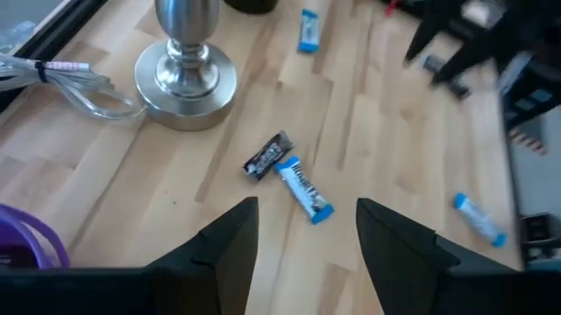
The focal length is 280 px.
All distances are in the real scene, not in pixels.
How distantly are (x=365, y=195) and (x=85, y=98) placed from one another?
37.2 cm

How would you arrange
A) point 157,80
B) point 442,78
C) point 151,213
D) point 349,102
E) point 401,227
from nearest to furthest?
point 401,227 < point 442,78 < point 151,213 < point 157,80 < point 349,102

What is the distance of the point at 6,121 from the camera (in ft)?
1.01

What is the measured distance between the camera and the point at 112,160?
32.3 centimetres

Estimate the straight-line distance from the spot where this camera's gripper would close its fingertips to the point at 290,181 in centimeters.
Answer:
25.6

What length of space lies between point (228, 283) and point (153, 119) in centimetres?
33.3

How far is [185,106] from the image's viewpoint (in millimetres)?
340

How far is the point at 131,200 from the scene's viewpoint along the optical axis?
312 mm

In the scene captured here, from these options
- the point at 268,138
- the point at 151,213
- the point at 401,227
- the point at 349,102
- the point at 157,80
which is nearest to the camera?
the point at 401,227

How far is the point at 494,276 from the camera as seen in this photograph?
46 millimetres

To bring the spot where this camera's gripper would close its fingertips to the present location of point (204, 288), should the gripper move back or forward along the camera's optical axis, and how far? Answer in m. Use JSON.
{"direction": "back", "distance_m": 0.058}

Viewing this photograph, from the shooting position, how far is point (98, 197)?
0.998ft

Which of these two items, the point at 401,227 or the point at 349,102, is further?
the point at 349,102

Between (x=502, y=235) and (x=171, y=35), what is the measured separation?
1.737ft

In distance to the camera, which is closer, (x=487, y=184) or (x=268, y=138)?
(x=268, y=138)

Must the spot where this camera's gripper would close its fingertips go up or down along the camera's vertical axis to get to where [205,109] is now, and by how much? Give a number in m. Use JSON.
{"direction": "up", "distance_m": 0.081}

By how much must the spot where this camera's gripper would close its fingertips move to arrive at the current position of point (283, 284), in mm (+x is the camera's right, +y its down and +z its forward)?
(-9, 124, 215)

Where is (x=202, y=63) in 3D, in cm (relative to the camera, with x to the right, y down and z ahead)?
(-9.5, -11.4, 33.3)

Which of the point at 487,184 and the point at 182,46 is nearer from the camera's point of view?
the point at 182,46

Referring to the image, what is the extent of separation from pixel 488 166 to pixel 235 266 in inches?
22.66

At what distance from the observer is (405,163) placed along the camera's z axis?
450 millimetres

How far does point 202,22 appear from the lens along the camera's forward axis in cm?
26.9

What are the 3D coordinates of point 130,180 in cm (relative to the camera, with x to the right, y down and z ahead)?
(-17.3, 2.3, 32.0)

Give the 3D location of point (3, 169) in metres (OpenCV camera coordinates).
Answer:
(-0.287, 0.009, 0.288)

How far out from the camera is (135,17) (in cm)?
40.8

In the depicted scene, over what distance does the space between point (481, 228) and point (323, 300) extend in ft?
0.92

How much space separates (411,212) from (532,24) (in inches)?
10.40
